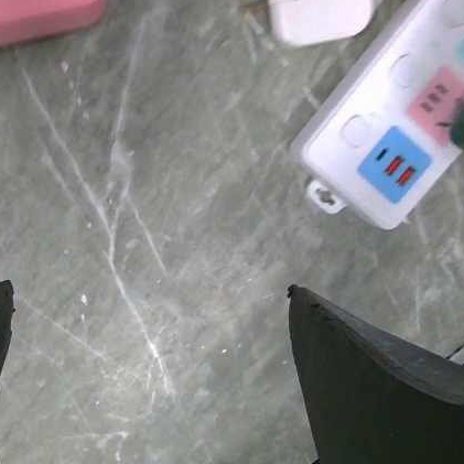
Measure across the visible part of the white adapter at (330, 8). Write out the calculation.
Real size ≈ 6.0 cm
Edges: (269, 8), (374, 8)
Apparent size = 374 - 269 = 105 px
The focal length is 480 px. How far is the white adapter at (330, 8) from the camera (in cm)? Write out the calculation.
Distance = focal length * real size / apparent size = 480 * 6.0 / 105 = 27.4 cm
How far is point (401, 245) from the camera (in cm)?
32.0
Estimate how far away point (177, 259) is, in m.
0.31
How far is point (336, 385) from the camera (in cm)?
10.7
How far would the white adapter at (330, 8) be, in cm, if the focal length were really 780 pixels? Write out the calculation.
Distance = focal length * real size / apparent size = 780 * 6.0 / 105 = 44.6 cm
